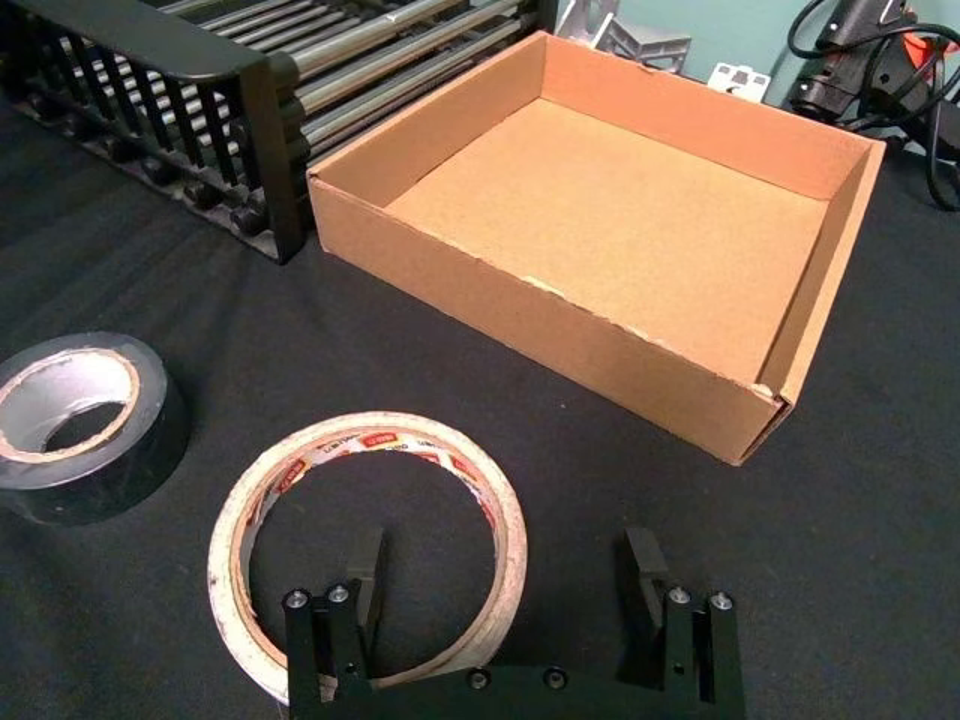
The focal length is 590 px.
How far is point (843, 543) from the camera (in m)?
0.20
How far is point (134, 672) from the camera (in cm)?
15.7
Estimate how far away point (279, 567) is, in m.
0.18
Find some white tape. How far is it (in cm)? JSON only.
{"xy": [341, 435], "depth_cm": 20.4}
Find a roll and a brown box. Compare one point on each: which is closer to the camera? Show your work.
Roll: at (87, 480), depth: about 17.1 cm
Brown box: at (645, 228), depth: about 29.6 cm
Compare the depths: 17.1 < 29.6
Closer: roll
